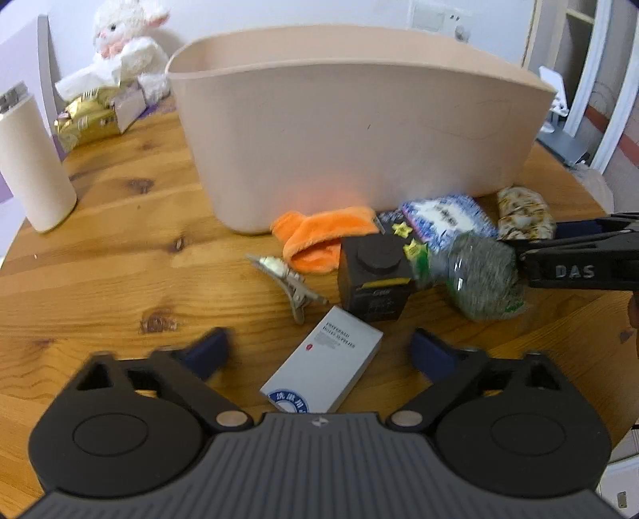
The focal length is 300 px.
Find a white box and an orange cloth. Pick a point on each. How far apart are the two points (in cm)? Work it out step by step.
White box: at (322, 370), depth ≈ 13.2 cm
Orange cloth: at (311, 242), depth ≈ 17.0 cm
Offset across the image ≈ 6.2 cm
Depth offset = 17.0 - 13.2 = 3.8 cm
Distance = sqrt(offset across the image^2 + depth offset^2) = sqrt(6.2^2 + 3.8^2) = 7.3 cm
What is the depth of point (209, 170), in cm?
15.3
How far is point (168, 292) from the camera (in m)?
0.18
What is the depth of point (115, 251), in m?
0.20
